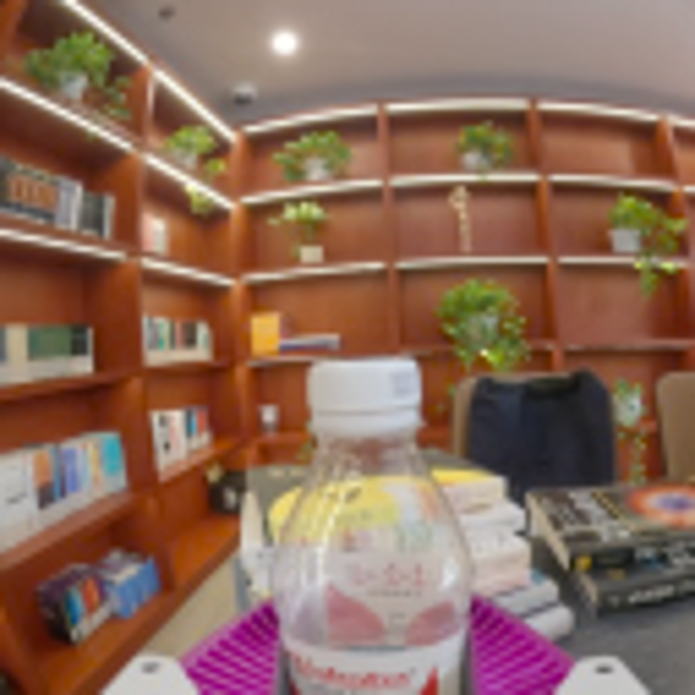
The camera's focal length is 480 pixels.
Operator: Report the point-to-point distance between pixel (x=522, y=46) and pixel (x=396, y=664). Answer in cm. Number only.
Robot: 251
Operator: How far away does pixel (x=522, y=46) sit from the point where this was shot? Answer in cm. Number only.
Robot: 188
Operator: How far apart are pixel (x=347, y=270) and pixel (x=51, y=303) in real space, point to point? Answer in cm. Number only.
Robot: 144
